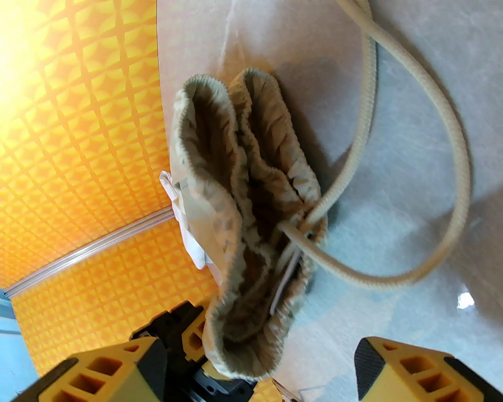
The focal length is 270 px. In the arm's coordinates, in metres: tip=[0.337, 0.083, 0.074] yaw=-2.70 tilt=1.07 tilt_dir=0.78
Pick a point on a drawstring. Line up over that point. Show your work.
Drawstring: at (357, 9)
Where the gripper would land: (381, 265)
Error right in the image ≈ -0.040 m
Error up in the image ≈ 0.105 m
Image right, in the arm's axes = (cos(yaw), sin(yaw)) = (cos(-2.70), sin(-2.70)) = (-0.904, -0.427)
Image up, in the arm's axes = (-sin(yaw), cos(yaw)) = (0.427, -0.904)
Move = error right * image right + error up * image up = -0.040 * (-0.904, -0.427) + 0.105 * (0.427, -0.904) = (0.081, -0.078) m
New position = tip + move = (0.337, 0.083) + (0.081, -0.078) = (0.418, 0.005) m
Distance to move = sqrt(0.081^2 + (-0.078)^2) = 0.112 m
Lined up before moving (within 0.02 m)? 0.112 >= 0.02, so no
